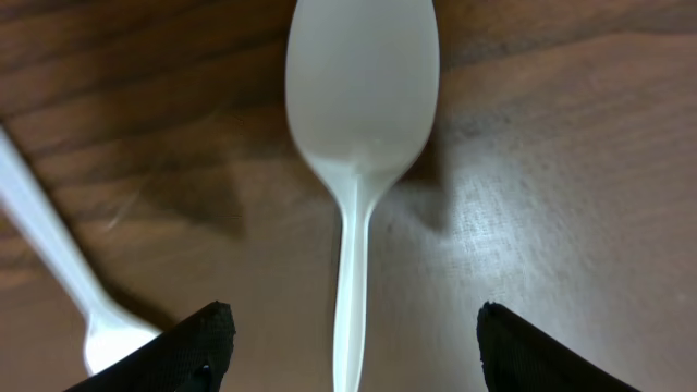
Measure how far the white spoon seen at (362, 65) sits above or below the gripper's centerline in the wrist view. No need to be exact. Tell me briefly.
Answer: That's 6 centimeters up, gripper frame.
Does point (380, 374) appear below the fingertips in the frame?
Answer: Yes.
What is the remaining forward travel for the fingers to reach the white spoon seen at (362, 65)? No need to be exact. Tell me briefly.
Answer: 2 centimeters ahead.
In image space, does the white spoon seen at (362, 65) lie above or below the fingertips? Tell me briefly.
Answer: In the picture, the white spoon seen at (362, 65) is above the fingertips.
